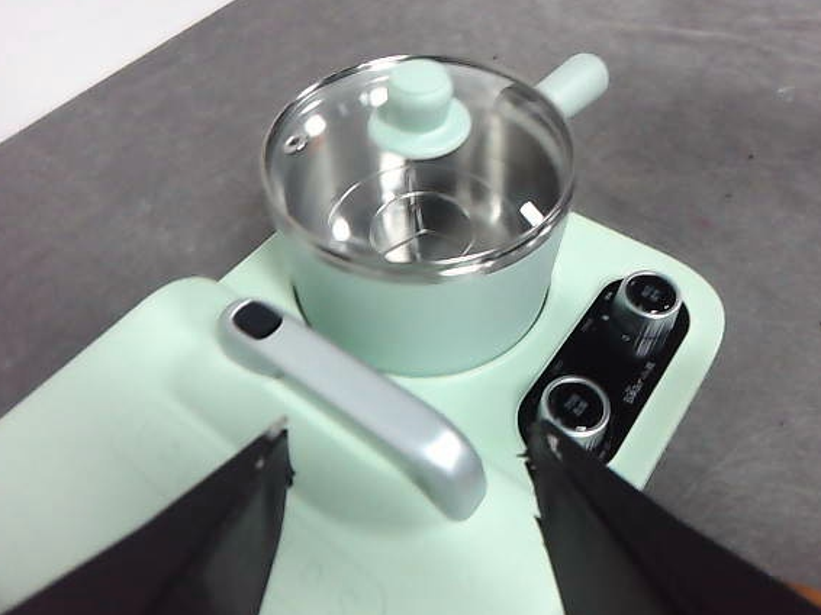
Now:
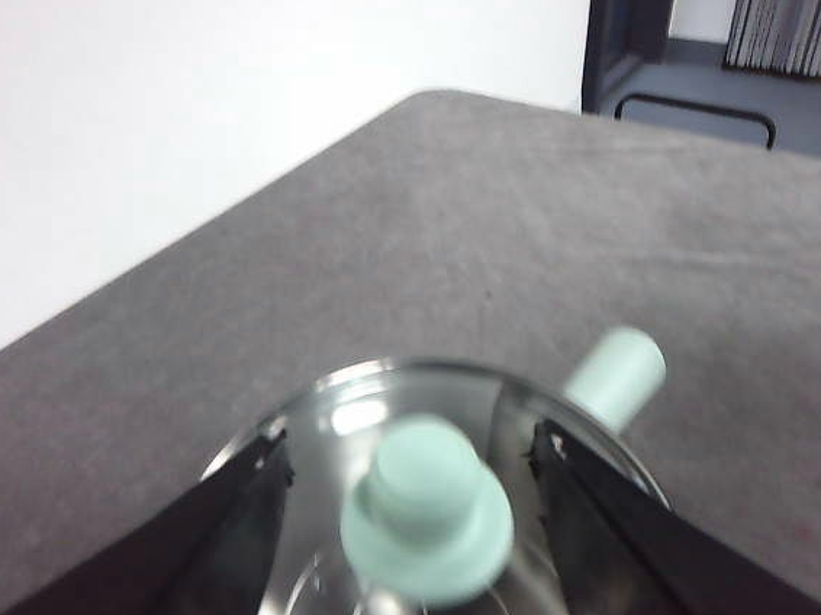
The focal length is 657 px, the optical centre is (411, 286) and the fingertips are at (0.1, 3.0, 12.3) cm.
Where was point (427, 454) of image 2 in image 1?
[423, 76]
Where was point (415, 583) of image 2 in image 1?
[409, 148]
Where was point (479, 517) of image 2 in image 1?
[450, 118]
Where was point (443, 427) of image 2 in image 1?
[436, 64]
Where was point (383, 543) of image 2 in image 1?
[393, 130]
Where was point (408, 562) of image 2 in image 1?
[406, 137]
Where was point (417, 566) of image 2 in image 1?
[411, 139]
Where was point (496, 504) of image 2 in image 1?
[462, 116]
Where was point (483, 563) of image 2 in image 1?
[450, 141]
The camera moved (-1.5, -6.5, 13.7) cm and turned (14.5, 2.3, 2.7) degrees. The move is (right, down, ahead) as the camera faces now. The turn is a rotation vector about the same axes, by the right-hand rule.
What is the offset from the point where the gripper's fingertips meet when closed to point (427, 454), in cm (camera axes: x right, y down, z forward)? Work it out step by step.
In image 1: (423, 76)
Lens distortion: small
Corrected for the turn = (423, 76) rotated by (-14.5, -2.3, -2.7) degrees = (391, 249)
Shift in y = 249 - 454 = -205 px
Pixels from centre = 249 - 286 = -37 px
Depth = (focal length * move down - pixels from centre * move ahead) / shift = (657 * (-6.5) - (-37) * 13.7) / (-205) = (-4270.5 - (-506.9)) / (-205) = -3763.6 / (-205) = 18.4 cm
Right of the camera = (x - centre x) * depth / focal length = (427 - 411) * 18.4 / 657 = 0.4 cm
Down from the camera = (y - centre y) * depth / focal length = (454 - 286) * 18.4 / 657 = 4.7 cm
Offset = (right, down, depth) - fingertips = (0.4, 4.7, 18.4) - (0.1, 3.0, 12.3) = (0.3, 1.7, 6.1) cm
Between the fingers? no
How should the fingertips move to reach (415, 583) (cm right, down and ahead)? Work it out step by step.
In image 1: (409, 148)
Lens distortion: small
Corrected for the turn = (409, 148) rotated by (-14.5, -2.3, -2.7) degrees = (380, 317)
Shift in y = 317 - 583 = -266 px
Pixels from centre = 317 - 286 = 31 px
Depth = (focal length * move down - pixels from centre * move ahead) / shift = (657 * (-6.5) - 31 * 13.7) / (-266) = (-4270.5 - 424.7) / (-266) = -4695.2 / (-266) = 17.7 cm
Right of the camera = (x - centre x) * depth / focal length = (415 - 411) * 17.7 / 657 = 0.1 cm
Down from the camera = (y - centre y) * depth / focal length = (583 - 286) * 17.7 / 657 = 8.0 cm
Offset = (right, down, depth) - fingertips = (0.1, 8.0, 17.7) - (0.1, 3.0, 12.3) = (0.0, 5.0, 5.4) cm
Between the fingers? no
